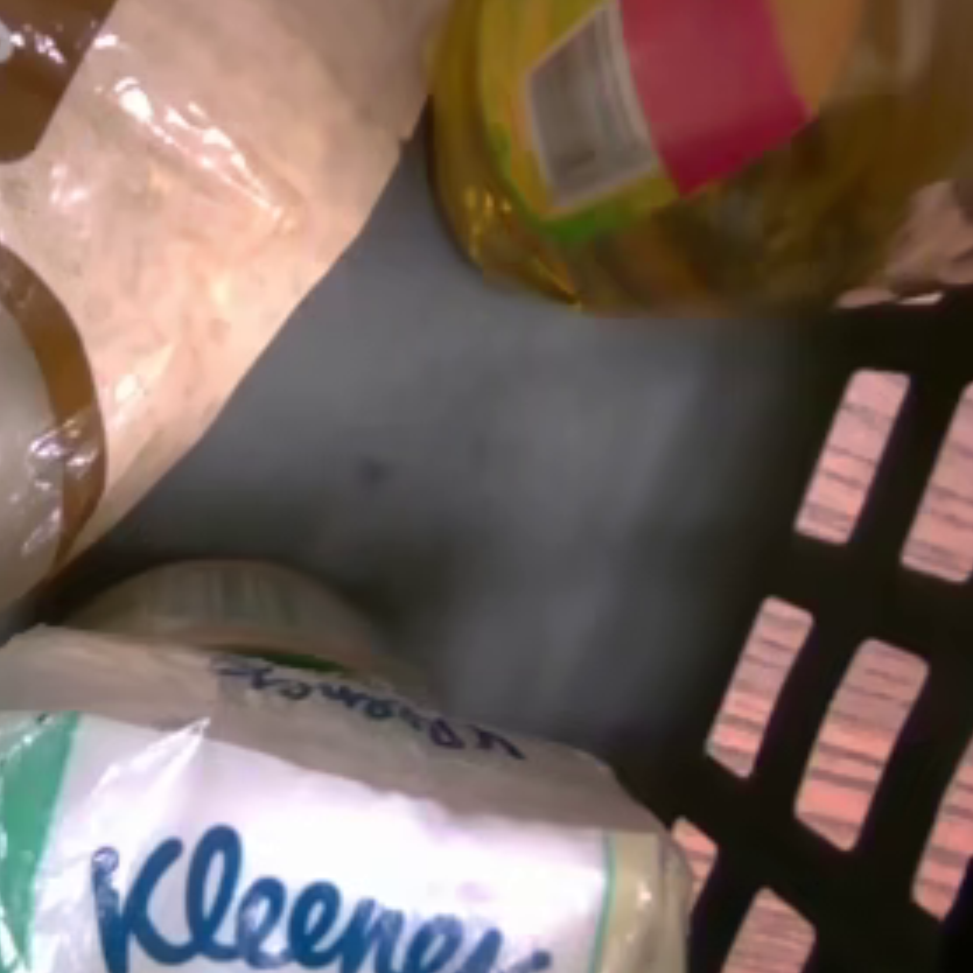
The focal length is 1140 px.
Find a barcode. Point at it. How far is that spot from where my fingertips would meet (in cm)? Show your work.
Where the fingertips would meet: pixel (362, 905), depth ≈ 9.5 cm
Barcode: pixel (593, 138), depth ≈ 11.6 cm
Forward = object depth - fingertip depth = 11.6 - 9.5 = 2.1 cm
Right of the fingertips ≈ 2.3 cm
Down from the fingertips ≈ -7.1 cm
Total distance = √(forward² + right² + down²) = √(2.1² + 2.3² + (-7.1)²) = 7.8 cm
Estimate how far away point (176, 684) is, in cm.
8.3
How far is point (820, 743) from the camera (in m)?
0.152
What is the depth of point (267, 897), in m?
0.072
